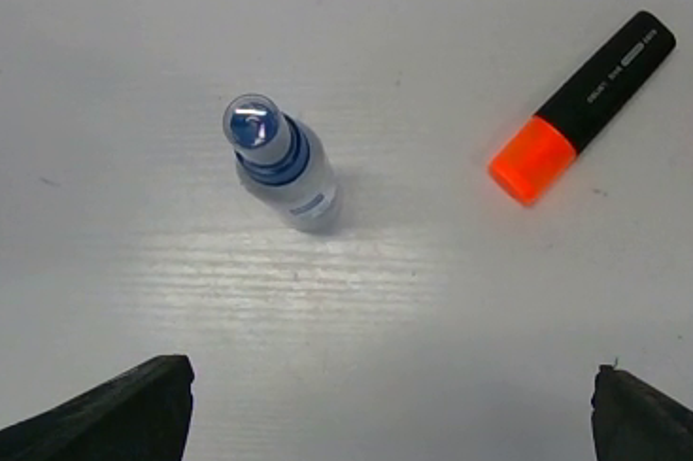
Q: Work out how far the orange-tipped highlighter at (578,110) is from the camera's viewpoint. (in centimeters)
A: Approximately 33.0 centimeters.
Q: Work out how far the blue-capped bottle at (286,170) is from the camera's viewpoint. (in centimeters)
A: Approximately 23.8 centimeters.
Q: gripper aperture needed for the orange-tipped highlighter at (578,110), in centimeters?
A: Approximately 2.5 centimeters.
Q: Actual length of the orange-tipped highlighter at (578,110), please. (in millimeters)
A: Approximately 105 millimeters.
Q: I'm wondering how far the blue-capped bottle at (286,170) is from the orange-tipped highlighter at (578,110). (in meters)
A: Approximately 0.152 meters.
